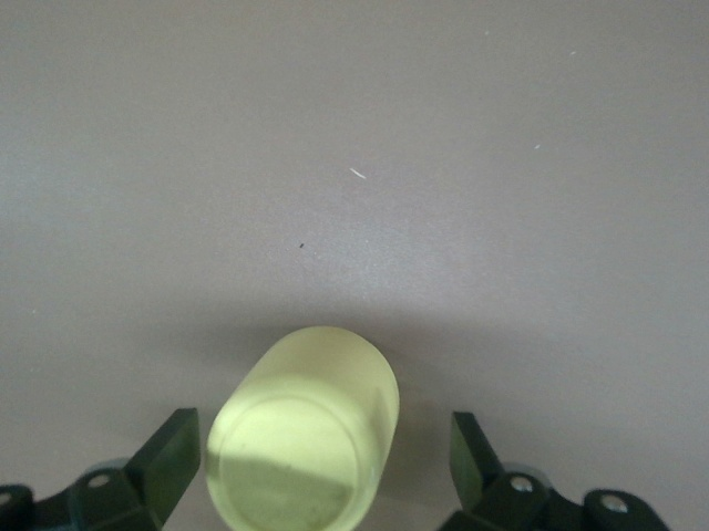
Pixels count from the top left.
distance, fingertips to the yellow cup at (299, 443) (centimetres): 3.6
